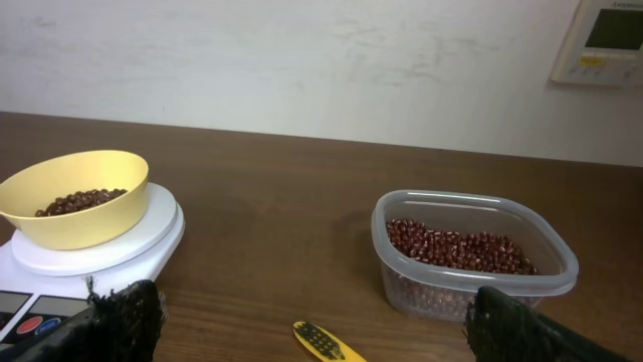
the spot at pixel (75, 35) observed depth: 22.5 inches
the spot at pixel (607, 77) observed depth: 20.7 inches
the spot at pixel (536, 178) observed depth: 21.2 inches
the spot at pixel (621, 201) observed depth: 19.2 inches
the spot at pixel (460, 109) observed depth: 22.8 inches
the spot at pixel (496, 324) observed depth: 3.2 inches
